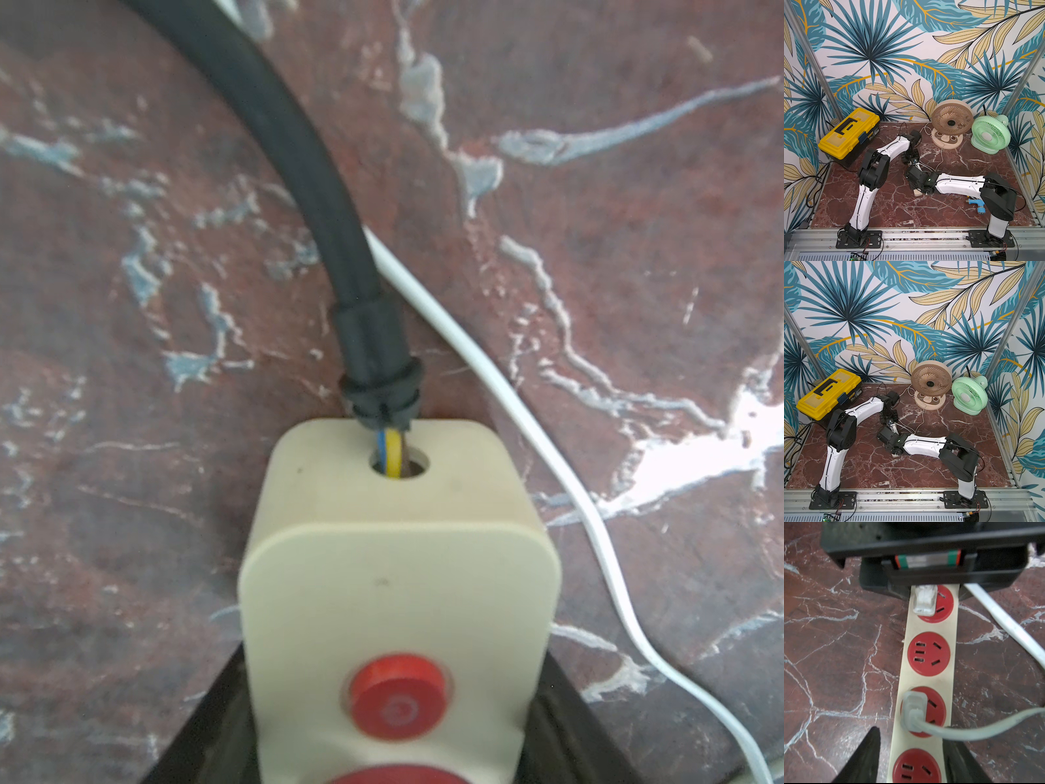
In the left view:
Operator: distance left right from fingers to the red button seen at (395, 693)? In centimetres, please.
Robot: Right 0.1 cm
